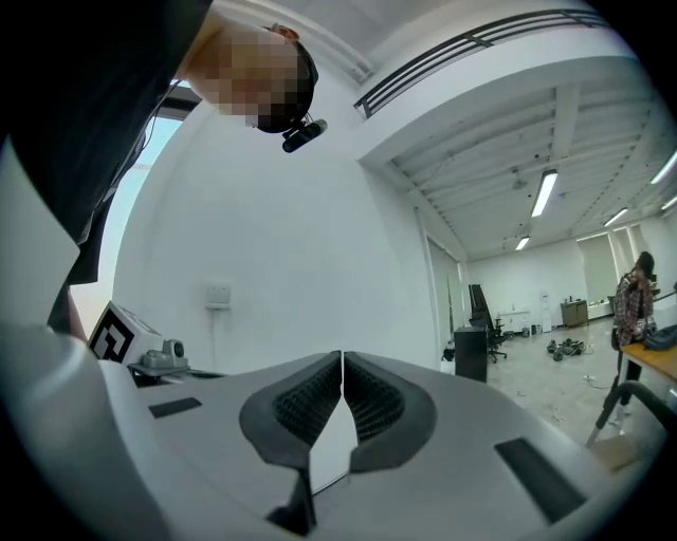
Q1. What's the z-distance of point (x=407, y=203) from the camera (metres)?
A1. 1.76 metres

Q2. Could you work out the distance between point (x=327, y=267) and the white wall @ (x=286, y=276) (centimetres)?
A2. 22 centimetres

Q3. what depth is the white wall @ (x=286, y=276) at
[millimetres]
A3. 634 millimetres

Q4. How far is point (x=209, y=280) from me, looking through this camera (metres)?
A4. 0.45 metres

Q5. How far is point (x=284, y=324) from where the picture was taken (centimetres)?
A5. 59 centimetres

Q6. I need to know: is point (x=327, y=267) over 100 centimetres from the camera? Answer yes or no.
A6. no

